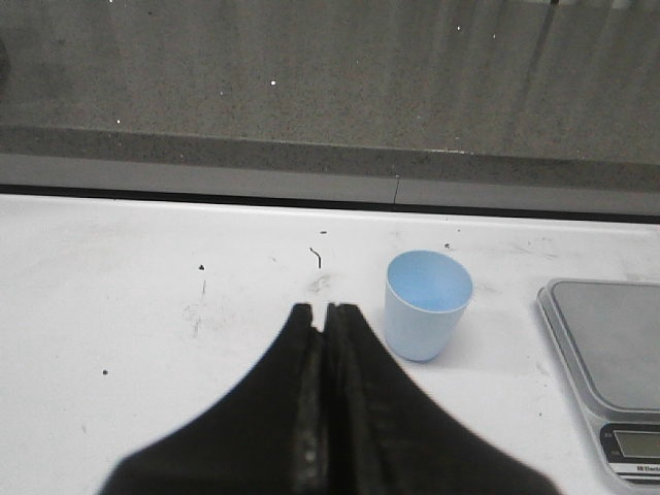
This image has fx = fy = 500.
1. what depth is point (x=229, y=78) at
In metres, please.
It's roughly 0.687 m from the lens.
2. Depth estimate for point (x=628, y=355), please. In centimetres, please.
It's roughly 44.4 cm from the lens.
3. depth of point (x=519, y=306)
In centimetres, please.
Close to 53.1 cm.
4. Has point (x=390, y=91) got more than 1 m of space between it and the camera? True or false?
False
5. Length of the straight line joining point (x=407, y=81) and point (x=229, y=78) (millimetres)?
They're about 248 mm apart.
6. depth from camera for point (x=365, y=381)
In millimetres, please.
Its depth is about 85 mm.
